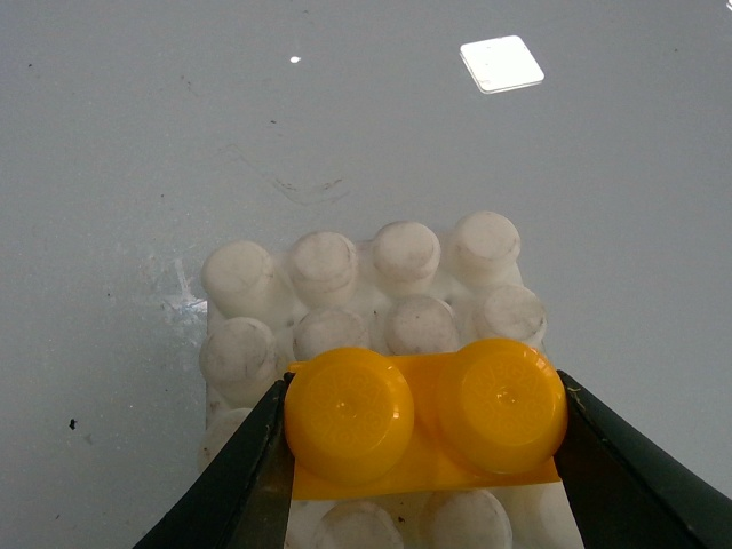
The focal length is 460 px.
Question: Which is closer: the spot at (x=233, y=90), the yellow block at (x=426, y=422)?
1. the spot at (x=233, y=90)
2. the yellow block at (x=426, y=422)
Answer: 2

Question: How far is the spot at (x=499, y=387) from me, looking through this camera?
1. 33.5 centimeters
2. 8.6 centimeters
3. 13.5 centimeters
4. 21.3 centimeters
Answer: 2

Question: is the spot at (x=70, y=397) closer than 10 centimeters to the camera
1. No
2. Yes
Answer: 1

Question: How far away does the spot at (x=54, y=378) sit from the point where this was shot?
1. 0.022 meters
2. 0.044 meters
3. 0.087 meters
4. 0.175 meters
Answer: 4

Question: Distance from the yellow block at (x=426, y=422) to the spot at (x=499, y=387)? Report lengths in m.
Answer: 0.017 meters

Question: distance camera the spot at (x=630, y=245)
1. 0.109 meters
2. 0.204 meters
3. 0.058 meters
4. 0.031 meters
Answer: 2

